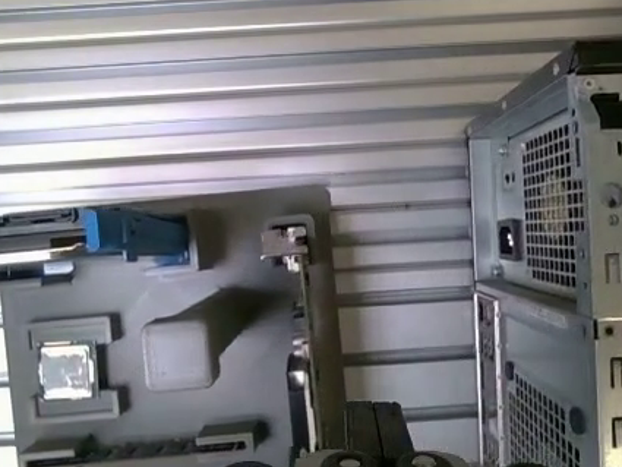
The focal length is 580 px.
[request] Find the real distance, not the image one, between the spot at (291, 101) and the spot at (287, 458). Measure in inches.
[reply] 9.1 in
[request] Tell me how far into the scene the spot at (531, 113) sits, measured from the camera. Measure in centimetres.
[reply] 27.5 cm
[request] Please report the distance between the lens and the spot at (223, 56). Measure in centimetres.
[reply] 37.8 cm
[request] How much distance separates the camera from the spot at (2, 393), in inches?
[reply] 15.1 in
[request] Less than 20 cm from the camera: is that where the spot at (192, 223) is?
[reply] No
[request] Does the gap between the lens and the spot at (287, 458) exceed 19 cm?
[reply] Yes
